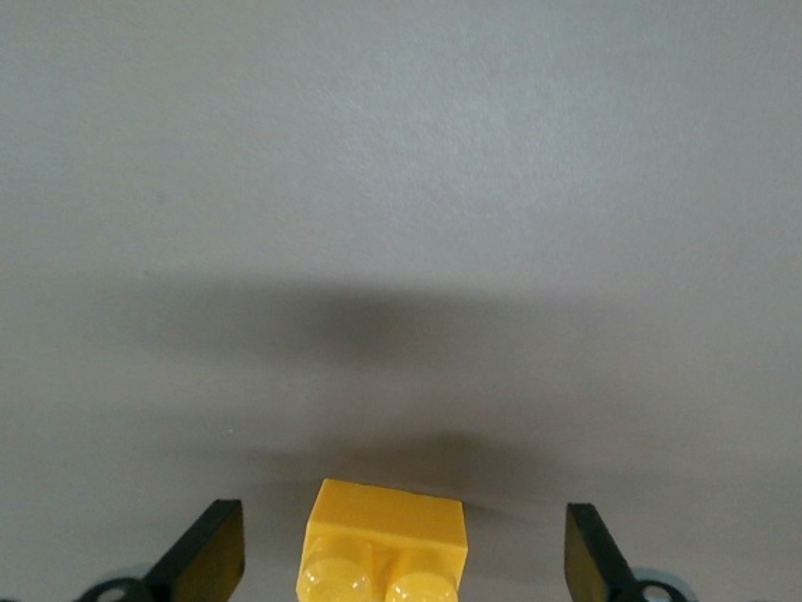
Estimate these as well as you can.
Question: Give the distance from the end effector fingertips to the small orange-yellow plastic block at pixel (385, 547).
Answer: 5.2 centimeters

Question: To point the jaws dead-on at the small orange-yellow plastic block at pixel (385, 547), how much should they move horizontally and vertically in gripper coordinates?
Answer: left: 1.1 centimeters and down: 3.2 centimeters

